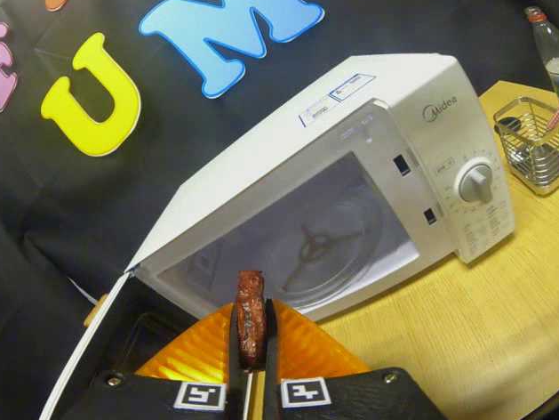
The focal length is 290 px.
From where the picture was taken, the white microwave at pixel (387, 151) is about 20.5 centimetres away.
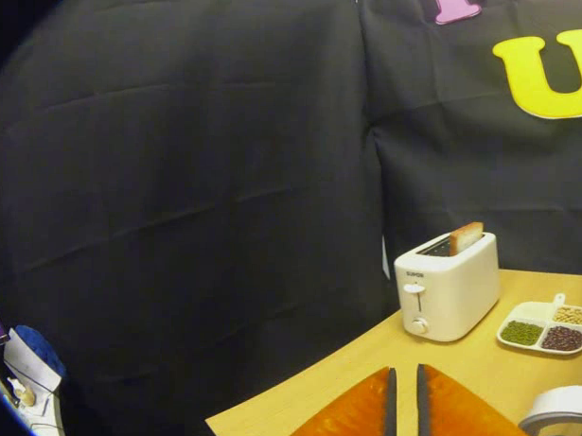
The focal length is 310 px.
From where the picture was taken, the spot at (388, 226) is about 96.3 centimetres away.
